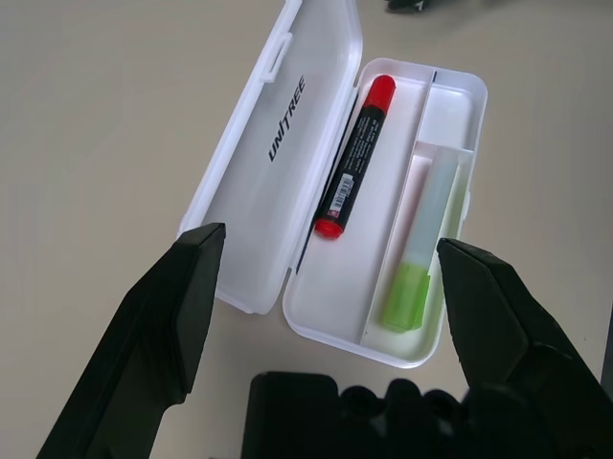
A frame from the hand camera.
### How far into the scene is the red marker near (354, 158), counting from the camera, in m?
0.236 m

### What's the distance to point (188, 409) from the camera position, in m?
0.203 m

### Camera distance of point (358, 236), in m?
0.228 m

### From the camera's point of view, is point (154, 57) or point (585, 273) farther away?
point (154, 57)

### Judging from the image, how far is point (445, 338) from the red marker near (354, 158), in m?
0.118 m

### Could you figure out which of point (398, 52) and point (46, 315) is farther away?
point (398, 52)

